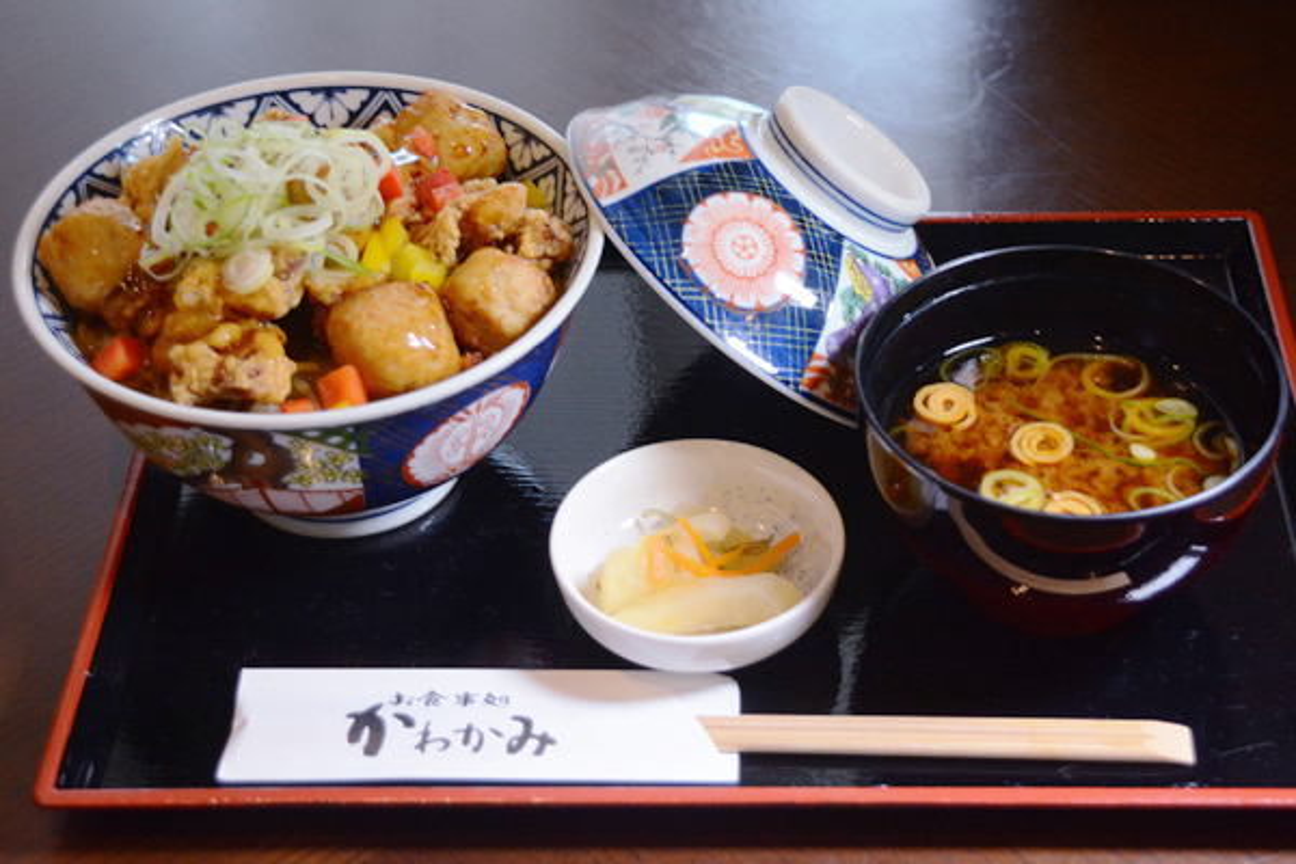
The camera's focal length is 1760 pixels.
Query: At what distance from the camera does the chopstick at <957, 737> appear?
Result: Its depth is about 40.8 centimetres.
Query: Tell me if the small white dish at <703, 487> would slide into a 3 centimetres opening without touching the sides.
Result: No
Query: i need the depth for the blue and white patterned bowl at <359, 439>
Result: I'd estimate 41.9 centimetres.
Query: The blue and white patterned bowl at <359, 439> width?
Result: Something like 13.3 centimetres.
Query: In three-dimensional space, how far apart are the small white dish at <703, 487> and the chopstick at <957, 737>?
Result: Roughly 10.2 centimetres.
